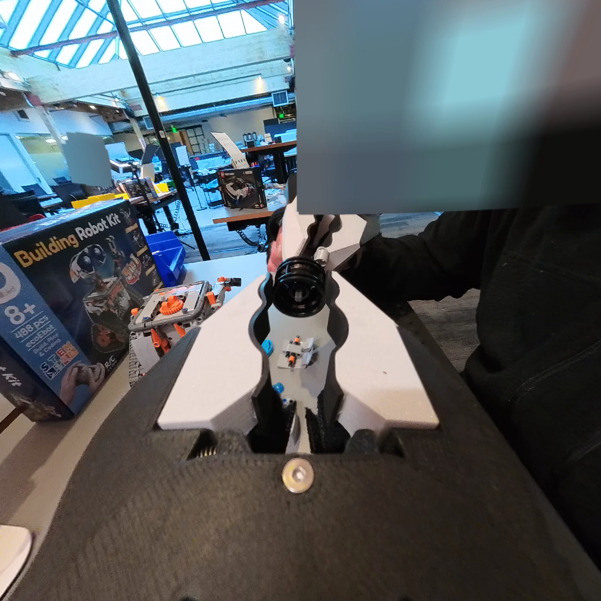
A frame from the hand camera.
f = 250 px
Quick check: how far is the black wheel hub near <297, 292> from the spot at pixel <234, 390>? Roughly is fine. 0.08 m
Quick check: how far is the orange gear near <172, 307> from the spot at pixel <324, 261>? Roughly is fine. 0.25 m
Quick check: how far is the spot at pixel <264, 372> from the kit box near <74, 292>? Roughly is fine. 0.42 m
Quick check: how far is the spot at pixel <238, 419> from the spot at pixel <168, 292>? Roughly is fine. 0.35 m
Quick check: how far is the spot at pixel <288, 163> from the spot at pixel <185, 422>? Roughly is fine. 5.65 m
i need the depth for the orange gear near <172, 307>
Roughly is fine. 0.33 m
